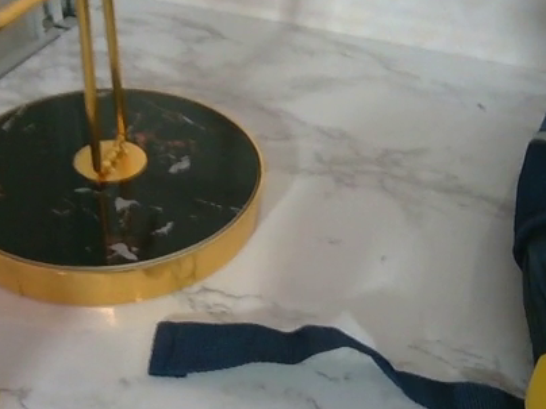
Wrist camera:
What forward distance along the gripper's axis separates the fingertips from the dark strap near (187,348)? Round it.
9 cm
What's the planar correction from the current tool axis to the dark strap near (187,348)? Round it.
left 3 cm, down 7 cm
